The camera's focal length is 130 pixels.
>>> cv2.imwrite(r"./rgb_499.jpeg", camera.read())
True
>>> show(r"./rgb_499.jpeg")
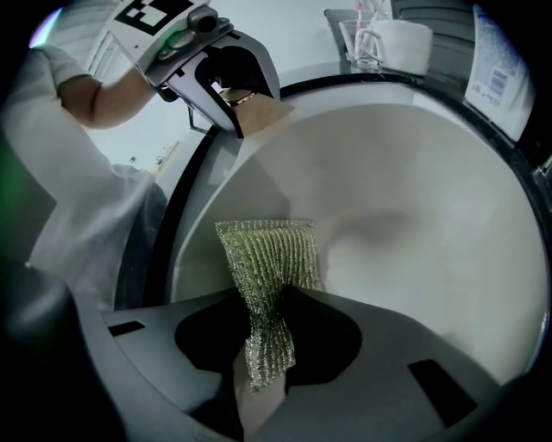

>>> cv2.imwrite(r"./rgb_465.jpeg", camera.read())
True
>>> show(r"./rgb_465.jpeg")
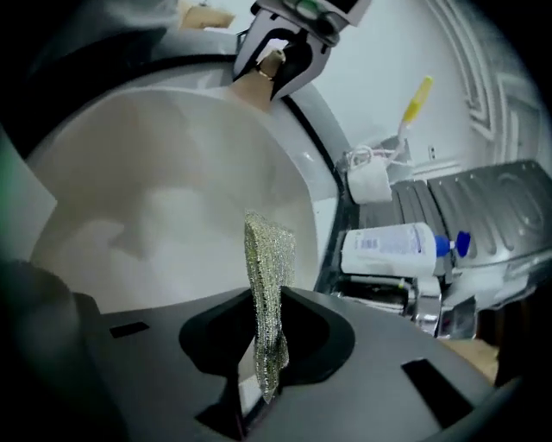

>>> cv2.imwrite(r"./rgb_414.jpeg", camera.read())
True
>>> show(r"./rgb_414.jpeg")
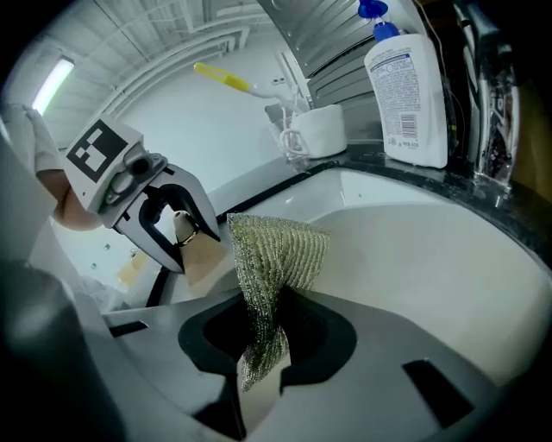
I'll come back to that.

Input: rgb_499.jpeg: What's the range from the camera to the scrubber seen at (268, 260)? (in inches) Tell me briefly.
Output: Somewhere near 4 in.
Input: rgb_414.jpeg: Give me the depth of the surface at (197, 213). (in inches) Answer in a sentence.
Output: It's about 6 in away.
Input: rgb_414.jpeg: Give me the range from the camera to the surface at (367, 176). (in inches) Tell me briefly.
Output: 6 in or so.
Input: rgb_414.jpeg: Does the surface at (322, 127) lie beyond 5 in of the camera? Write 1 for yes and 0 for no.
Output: 1
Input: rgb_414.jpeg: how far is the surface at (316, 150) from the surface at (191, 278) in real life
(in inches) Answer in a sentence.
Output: That's roughly 11 in.
